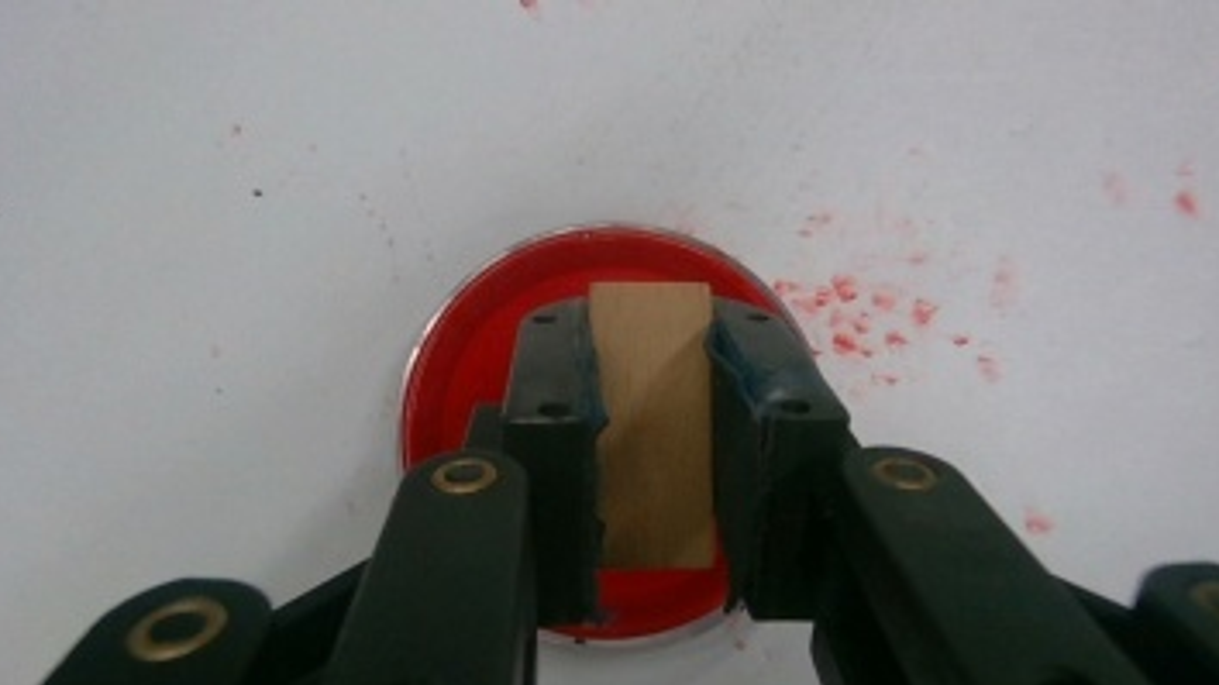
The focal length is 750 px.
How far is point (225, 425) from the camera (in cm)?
15.7
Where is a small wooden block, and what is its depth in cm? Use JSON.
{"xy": [649, 318], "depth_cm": 10.4}
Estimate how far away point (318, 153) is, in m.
0.166
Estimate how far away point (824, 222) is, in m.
0.157
